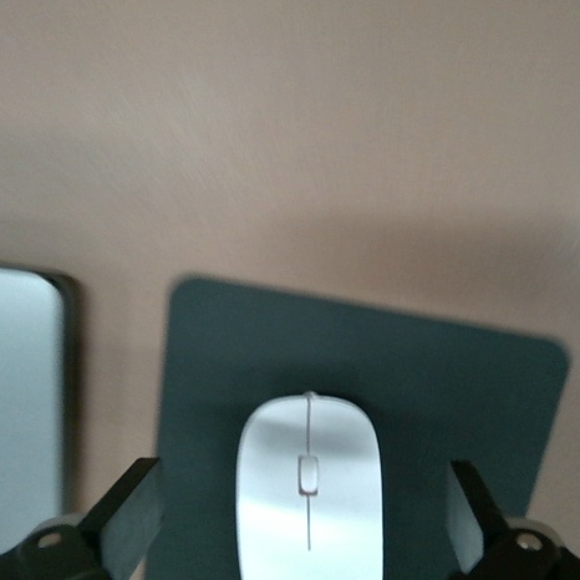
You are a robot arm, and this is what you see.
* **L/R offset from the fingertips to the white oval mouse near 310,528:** 0.1 centimeters right
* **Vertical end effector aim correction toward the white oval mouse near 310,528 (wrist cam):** Down
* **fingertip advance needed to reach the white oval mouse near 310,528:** 1.5 centimeters
